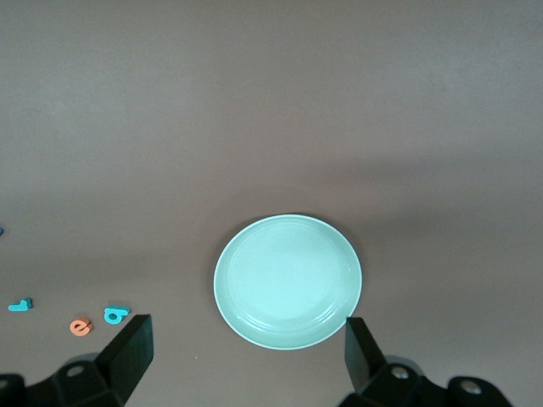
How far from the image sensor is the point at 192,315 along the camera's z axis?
1.542ft

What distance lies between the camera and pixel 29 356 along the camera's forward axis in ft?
1.559

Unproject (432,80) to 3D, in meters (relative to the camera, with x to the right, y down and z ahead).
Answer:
(0.197, -0.155, 0.404)

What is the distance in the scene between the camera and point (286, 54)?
1.280 feet

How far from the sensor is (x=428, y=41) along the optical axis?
0.393m

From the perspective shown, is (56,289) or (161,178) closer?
(161,178)

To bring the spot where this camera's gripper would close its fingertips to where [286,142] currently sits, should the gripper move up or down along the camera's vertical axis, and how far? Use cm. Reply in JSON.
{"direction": "up", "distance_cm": 13.8}

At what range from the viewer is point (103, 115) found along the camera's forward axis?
15.69 inches

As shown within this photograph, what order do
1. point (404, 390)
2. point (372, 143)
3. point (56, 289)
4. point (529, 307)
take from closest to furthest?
point (404, 390) → point (372, 143) → point (56, 289) → point (529, 307)

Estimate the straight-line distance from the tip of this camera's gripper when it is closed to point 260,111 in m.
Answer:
0.298

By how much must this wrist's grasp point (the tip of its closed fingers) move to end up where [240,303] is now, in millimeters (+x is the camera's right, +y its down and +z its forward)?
(-36, 79, 296)

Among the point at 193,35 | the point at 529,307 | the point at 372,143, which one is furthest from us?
the point at 529,307

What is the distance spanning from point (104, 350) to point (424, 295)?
462mm

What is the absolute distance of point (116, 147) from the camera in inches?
16.08

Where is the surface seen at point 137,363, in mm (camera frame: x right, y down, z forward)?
(-56, 65, 133)

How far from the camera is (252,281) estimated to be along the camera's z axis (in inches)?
17.91

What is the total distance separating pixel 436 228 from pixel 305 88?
26.1cm

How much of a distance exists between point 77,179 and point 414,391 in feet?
1.449

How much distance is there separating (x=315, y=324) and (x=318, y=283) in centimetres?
6.1

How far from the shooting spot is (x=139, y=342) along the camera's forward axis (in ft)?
0.441

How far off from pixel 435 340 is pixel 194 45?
0.531m

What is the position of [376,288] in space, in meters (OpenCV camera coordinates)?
(0.147, 0.120, 0.470)

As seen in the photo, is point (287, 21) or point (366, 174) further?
point (366, 174)

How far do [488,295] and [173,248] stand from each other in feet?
1.506

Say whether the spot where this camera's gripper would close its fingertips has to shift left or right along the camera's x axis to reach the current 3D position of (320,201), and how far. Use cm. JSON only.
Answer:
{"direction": "right", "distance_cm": 7.3}

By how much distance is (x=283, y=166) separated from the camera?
1.386ft
